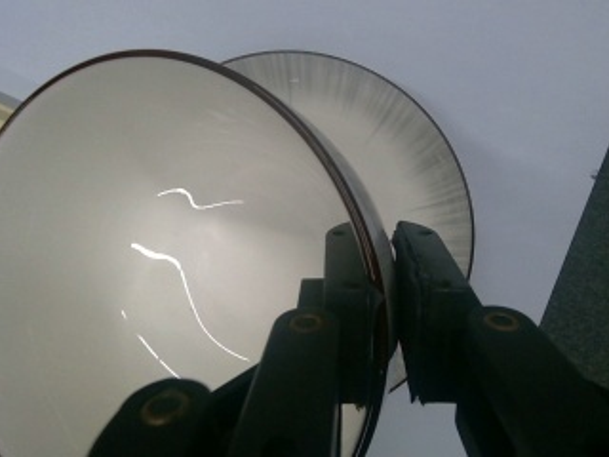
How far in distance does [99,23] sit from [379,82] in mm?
168

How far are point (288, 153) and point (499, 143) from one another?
16.8 cm

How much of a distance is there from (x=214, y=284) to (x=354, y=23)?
6.92 inches

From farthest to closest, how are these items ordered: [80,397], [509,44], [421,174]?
[509,44], [421,174], [80,397]

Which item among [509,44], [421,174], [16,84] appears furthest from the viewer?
[16,84]

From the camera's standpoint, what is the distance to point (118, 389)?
0.142 meters

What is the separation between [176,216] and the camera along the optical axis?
5.81 inches

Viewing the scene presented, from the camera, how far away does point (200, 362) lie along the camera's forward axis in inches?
6.07

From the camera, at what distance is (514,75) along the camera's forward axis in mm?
229

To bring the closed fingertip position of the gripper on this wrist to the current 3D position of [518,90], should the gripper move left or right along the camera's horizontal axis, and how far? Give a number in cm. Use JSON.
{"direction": "right", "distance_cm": 10.5}

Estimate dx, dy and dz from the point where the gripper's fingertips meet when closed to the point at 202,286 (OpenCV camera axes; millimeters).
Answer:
(-54, 14, 38)

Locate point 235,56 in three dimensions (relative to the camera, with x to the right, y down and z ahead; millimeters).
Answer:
(-39, -99, 242)

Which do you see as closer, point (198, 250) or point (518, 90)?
point (198, 250)

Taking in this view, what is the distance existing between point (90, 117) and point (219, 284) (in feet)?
0.212

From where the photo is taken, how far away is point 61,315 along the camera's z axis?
143 millimetres

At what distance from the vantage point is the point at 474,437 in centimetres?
6.1

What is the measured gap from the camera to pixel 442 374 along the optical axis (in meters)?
0.072

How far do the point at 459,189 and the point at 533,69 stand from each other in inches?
3.75

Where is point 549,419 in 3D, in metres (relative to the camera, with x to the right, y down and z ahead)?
(0.028, 0.022, 0.045)

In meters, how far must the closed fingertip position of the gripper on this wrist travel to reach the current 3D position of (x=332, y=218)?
0.016

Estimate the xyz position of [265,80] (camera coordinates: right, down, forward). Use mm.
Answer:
(-19, -75, 212)

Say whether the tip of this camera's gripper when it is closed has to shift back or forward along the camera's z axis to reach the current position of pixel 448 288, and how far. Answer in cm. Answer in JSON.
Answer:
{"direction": "back", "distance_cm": 3.9}

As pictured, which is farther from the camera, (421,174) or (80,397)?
(421,174)

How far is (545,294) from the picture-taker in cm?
22.5

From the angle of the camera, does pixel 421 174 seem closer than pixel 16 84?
Yes

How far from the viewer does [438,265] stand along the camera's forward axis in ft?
0.266
